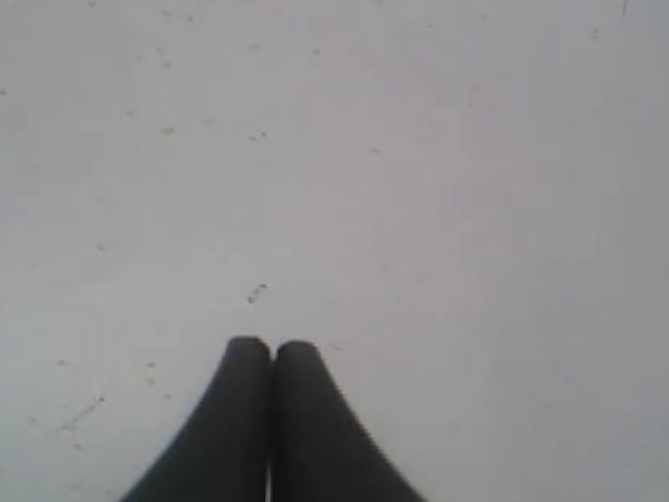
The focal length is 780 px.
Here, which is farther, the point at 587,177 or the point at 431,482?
the point at 587,177

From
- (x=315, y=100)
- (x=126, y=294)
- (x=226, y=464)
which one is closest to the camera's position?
(x=226, y=464)

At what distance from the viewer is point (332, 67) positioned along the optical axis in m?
0.273

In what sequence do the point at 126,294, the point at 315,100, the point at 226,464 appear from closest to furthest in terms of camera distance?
the point at 226,464, the point at 126,294, the point at 315,100

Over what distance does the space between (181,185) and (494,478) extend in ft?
0.452

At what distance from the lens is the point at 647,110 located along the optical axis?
0.935ft

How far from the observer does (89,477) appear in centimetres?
23.8

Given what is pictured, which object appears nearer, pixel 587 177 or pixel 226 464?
pixel 226 464

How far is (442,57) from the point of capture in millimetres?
279

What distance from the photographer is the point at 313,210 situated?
26.3 cm

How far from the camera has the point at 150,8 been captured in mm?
268

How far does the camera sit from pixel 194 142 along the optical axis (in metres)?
0.261

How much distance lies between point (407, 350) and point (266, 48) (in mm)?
114

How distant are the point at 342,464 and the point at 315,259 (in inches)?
6.97

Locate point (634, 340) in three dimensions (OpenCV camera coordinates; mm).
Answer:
(99, 29, 269)

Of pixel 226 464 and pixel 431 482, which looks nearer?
pixel 226 464

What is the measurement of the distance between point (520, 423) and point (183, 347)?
11.1cm

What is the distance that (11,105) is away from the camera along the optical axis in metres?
0.255

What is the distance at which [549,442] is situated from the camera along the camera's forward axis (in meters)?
0.259

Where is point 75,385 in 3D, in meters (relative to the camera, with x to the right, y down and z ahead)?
(-0.081, 0.042, 0.242)

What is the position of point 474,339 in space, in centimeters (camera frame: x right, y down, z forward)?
(4.6, 2.9, 26.2)

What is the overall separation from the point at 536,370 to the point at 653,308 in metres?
0.046

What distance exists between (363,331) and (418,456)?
0.140 feet
